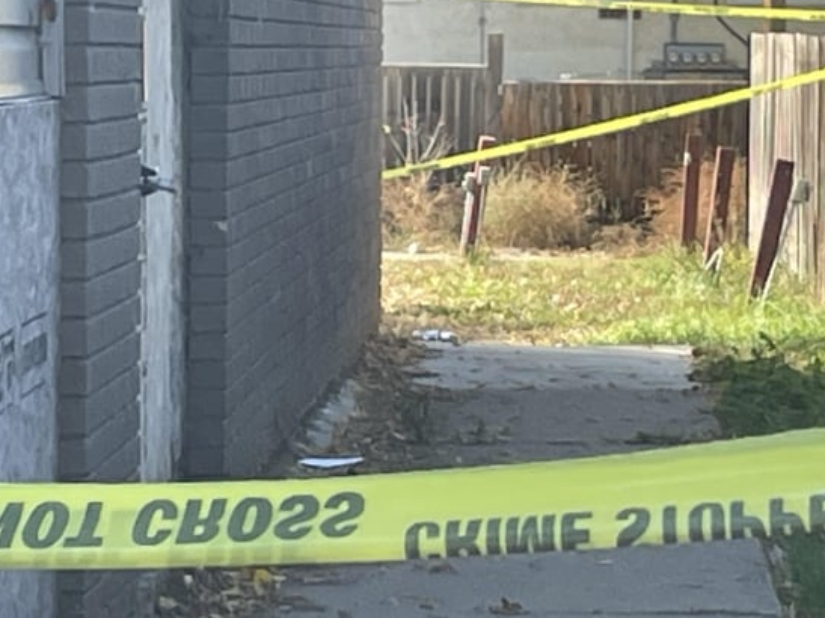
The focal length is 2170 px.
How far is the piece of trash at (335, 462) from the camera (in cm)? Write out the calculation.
Opposite edges: (297, 463), (364, 461)
Actual size ≈ 26.9 cm
Size in pixels = √((364 - 297)² + (463 - 461)²) = 67 px
Distance from the camera = focal length · actual size / size in pixels = 2170 · 26.9 / 67 = 871.2 cm
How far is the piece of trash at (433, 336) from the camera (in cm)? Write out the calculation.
Opposite edges: (412, 334), (459, 337)
Actual size ≈ 28.7 cm
Size in pixels = √((459 - 412)² + (337 - 334)²) = 47 px
Distance from the camera = focal length · actual size / size in pixels = 2170 · 28.7 / 47 = 1325.1 cm
